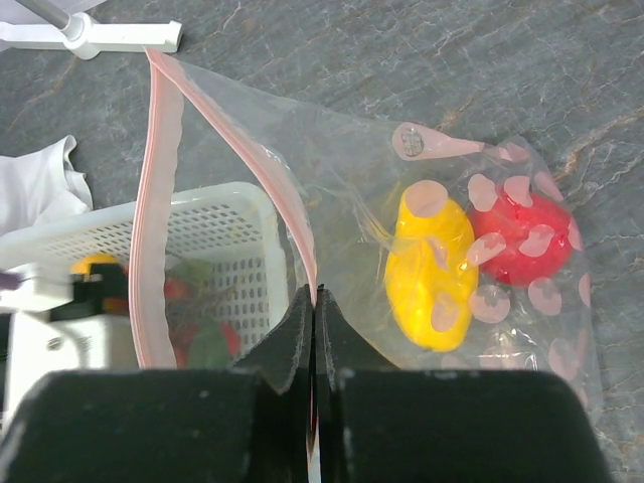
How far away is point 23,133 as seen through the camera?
60.0cm

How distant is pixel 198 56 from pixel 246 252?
0.27m

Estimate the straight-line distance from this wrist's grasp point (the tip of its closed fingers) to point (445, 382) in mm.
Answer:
116

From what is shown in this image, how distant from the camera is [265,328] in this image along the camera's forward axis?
405mm

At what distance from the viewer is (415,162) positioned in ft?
1.25

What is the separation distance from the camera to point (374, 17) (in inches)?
16.75

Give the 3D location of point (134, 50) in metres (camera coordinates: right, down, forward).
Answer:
(-0.256, -0.264, 0.536)

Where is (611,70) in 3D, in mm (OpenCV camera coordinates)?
(253, -149, 339)

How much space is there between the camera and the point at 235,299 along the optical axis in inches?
16.61

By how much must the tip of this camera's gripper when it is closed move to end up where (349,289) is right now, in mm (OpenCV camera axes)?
(30, 23, 222)

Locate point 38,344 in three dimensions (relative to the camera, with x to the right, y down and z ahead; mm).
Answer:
(-119, 43, 164)

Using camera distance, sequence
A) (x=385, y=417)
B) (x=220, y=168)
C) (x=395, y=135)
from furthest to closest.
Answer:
(x=220, y=168), (x=395, y=135), (x=385, y=417)

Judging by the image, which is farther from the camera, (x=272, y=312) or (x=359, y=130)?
(x=359, y=130)

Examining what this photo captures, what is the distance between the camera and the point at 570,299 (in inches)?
12.28

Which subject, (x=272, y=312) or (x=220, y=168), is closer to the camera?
(x=272, y=312)

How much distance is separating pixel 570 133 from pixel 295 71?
0.29 m

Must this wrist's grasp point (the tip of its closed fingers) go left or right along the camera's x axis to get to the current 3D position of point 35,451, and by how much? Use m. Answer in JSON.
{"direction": "left", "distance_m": 0.020}

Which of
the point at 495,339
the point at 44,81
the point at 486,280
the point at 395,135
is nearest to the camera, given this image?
the point at 486,280

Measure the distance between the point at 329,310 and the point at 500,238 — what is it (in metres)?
0.22

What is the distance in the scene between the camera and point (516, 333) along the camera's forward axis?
312 mm

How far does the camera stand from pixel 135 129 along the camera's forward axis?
0.52 meters

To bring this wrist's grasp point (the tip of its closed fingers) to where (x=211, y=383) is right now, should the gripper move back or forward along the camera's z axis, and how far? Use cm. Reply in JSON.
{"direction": "back", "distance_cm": 11.5}

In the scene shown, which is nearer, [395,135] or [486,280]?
[486,280]

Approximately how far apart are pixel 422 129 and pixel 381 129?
4.1 centimetres

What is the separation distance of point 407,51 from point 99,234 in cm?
37.1

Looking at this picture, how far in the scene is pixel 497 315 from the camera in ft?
0.91

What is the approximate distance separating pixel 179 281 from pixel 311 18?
1.101 ft
